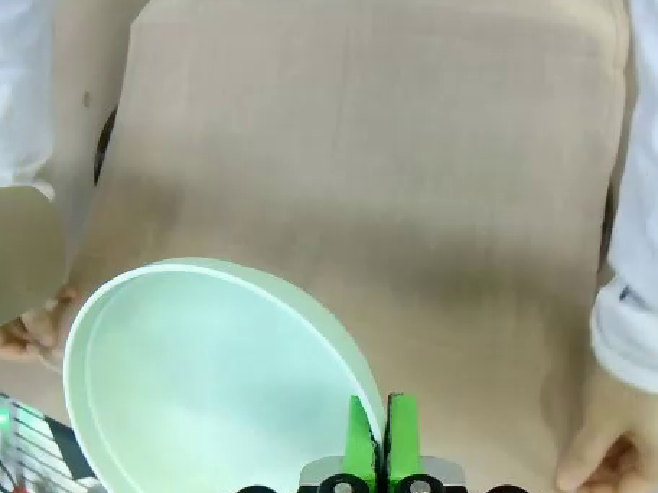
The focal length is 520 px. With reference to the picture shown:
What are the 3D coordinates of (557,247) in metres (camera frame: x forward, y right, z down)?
(0.353, 0.165, -0.001)

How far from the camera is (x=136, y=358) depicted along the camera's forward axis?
0.17 m

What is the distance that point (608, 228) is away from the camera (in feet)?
1.13

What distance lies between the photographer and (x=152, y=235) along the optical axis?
45.6cm

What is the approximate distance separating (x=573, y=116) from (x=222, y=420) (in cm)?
31.5

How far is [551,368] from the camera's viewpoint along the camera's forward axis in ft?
1.17

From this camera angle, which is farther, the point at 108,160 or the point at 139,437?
the point at 108,160

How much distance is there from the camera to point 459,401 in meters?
0.38

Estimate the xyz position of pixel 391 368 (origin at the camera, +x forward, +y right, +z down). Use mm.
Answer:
(391, 48, 93)

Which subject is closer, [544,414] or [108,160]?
[544,414]

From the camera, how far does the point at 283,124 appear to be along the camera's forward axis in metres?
0.41

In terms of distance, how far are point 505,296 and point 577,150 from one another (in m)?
0.12

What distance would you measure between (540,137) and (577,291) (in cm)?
11.6

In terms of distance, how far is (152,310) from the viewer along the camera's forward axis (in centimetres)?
16.4

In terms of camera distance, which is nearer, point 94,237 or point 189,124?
point 189,124

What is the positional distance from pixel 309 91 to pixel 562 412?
1.041ft

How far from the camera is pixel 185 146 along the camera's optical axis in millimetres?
439
